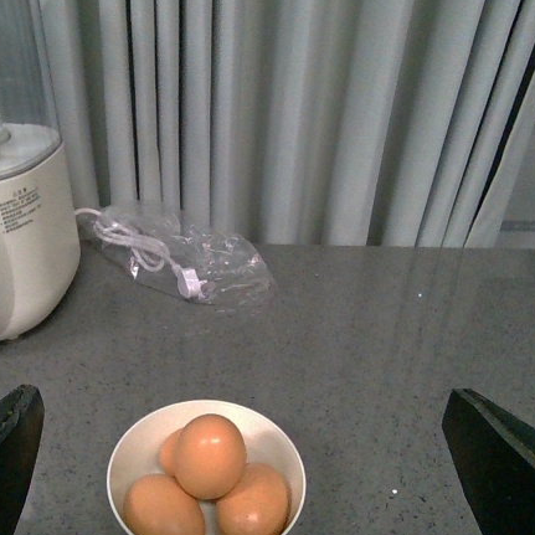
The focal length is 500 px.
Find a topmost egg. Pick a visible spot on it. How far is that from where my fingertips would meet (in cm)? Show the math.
Where the fingertips would meet: pixel (234, 402), depth ≈ 10.0 cm
Topmost egg: pixel (210, 456), depth ≈ 27.4 cm
Ahead = object depth - fingertip depth = 27.4 - 10.0 = 17.4 cm
Right of the fingertips ≈ 0.0 cm
Down from the fingertips ≈ 6.9 cm
Total distance = √(ahead² + right² + down²) = √(17.4² + 0.0² + 6.9²) = 18.7 cm
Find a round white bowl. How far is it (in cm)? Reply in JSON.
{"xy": [277, 448], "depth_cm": 32.1}
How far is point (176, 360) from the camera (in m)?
0.459
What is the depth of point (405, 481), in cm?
34.5
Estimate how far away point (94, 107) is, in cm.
60.7
